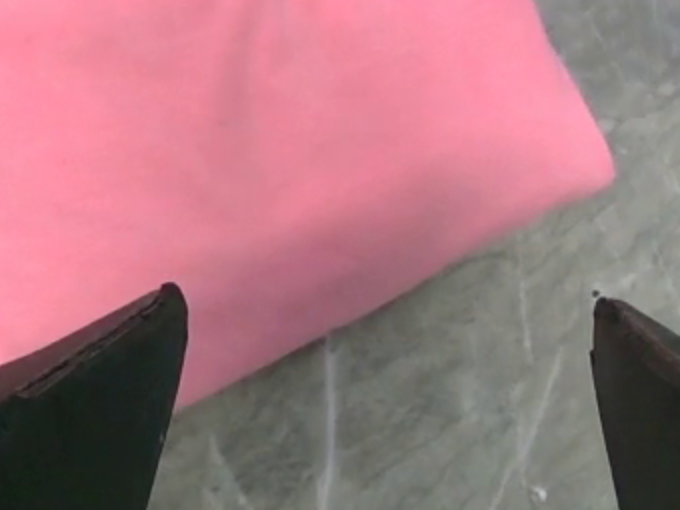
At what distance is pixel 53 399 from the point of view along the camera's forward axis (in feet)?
0.337

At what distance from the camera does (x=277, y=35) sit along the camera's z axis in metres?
0.254

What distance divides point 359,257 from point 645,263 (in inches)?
4.83

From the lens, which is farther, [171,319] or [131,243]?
[131,243]

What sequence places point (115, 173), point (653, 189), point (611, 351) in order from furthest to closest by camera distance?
point (653, 189) → point (115, 173) → point (611, 351)

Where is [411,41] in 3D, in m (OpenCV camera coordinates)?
(0.025, -0.075, 0.270)

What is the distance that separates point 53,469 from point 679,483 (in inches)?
3.13

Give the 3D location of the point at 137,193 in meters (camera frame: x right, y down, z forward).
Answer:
(-0.060, -0.019, 0.239)

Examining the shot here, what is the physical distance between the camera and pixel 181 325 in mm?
155

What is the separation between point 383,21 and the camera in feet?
0.874

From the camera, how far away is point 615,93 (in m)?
0.300

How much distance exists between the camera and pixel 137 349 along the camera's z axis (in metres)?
0.129

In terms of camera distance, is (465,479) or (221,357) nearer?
(221,357)

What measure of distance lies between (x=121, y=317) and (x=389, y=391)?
14.7 cm

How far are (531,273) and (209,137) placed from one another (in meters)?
0.125

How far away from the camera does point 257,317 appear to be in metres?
0.250

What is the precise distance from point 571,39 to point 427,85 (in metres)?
0.067

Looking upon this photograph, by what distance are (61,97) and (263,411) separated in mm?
112

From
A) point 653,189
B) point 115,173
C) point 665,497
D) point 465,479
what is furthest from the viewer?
point 653,189

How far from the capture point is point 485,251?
0.279m

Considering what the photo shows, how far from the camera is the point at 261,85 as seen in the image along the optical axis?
9.91 inches

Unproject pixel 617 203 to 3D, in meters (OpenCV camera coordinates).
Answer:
(0.109, -0.020, 0.300)
